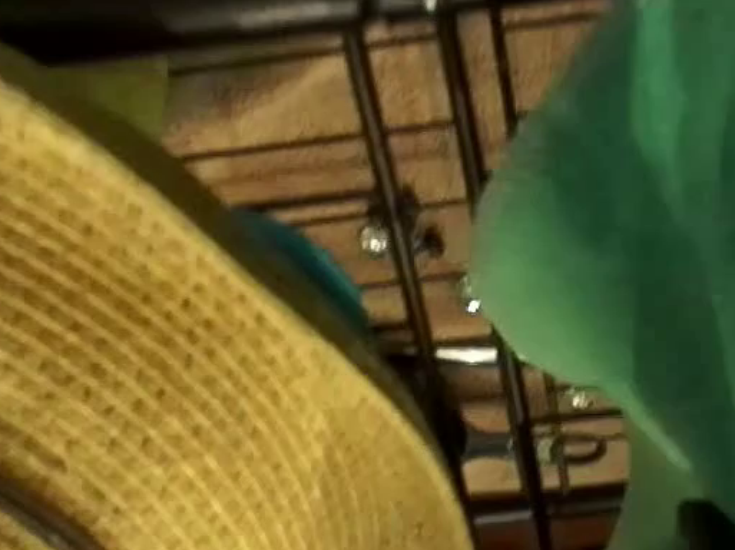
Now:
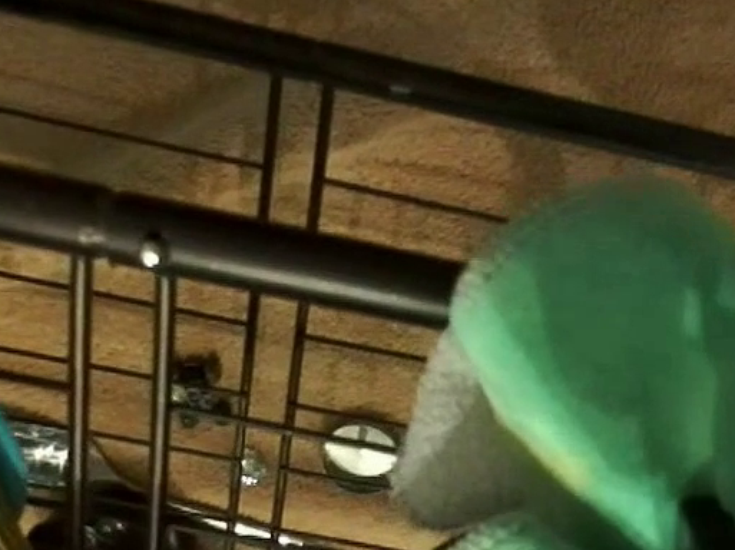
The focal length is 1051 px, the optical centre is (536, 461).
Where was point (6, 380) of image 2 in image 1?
hidden
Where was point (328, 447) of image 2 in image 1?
hidden
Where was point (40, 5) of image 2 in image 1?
out of view
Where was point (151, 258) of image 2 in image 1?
out of view
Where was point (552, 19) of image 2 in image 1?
out of view
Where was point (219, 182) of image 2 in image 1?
out of view
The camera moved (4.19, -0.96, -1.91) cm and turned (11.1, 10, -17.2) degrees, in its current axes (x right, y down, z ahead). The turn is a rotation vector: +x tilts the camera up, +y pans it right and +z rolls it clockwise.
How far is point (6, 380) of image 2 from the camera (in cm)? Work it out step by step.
Same point in image 1: hidden, so can't triangulate
Depth by eye ≈ 54.1 cm
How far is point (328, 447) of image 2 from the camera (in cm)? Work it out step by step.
Same point in image 1: hidden, so can't triangulate
Depth by eye ≈ 56.6 cm
